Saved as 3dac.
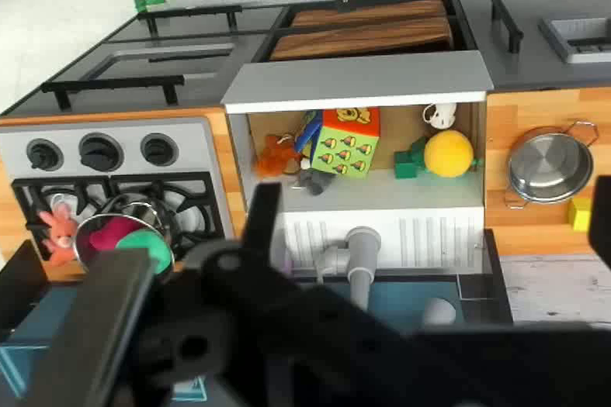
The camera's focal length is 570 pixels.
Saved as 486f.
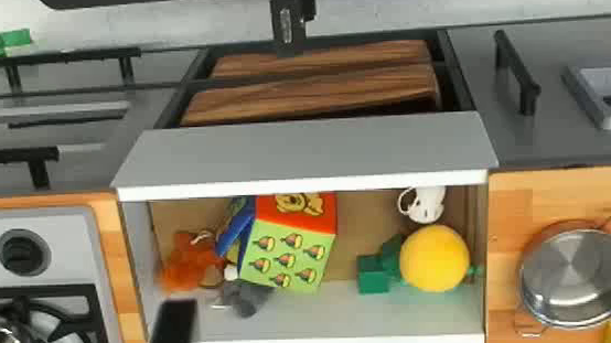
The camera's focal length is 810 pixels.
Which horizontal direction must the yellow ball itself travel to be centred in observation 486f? left
